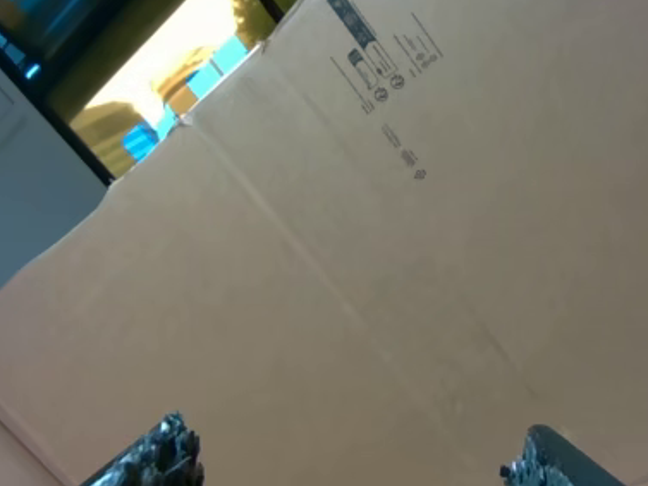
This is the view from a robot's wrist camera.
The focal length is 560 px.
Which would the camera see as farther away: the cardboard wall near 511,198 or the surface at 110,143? The surface at 110,143 is deeper.
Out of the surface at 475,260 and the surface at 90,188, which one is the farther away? The surface at 90,188 is further.
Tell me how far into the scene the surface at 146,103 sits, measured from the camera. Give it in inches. I'd estimate 119.6 inches.
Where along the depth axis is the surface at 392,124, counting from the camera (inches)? I'd estimate 25.6 inches.
